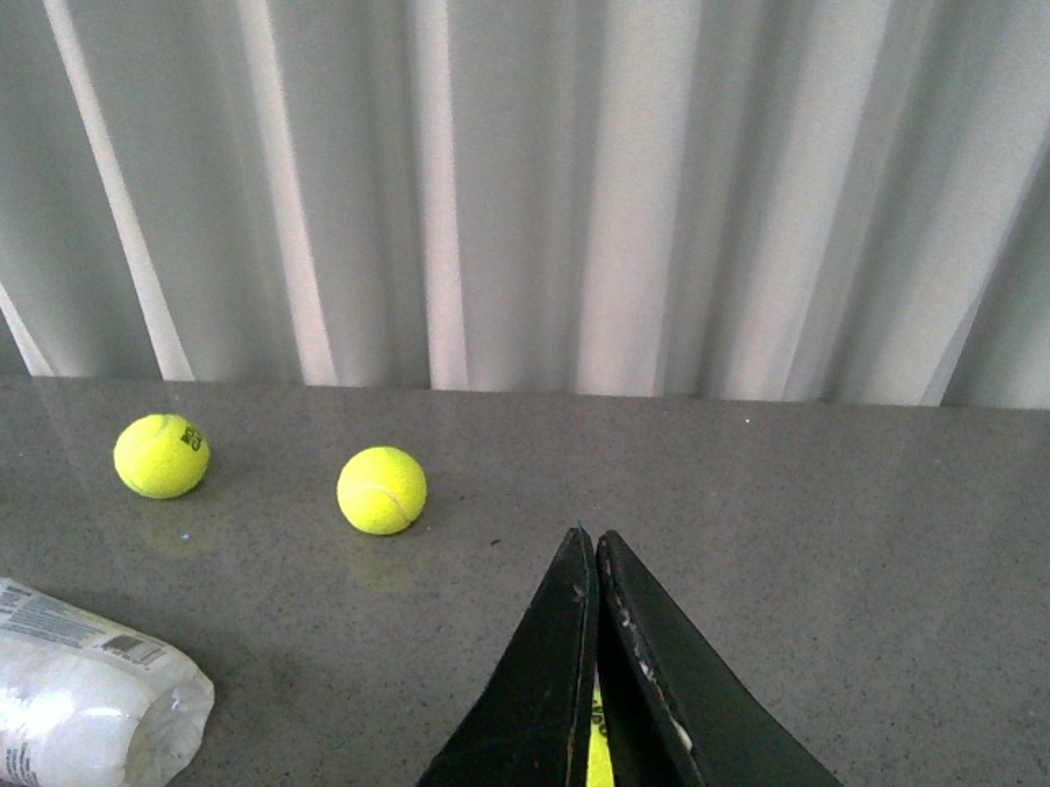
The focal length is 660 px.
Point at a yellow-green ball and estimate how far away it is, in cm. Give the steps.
Pixel: (161, 451)
Edges: (130, 425), (193, 488)
Apparent size = sqrt((193 - 130)^2 + (488 - 425)^2) = 89 px
Real size ≈ 6.9 cm
Depth = focal length * real size / apparent size = 660 * 6.9 / 89 = 51.2 cm
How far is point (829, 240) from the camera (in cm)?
61.8
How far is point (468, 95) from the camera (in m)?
0.56
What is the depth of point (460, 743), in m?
0.06
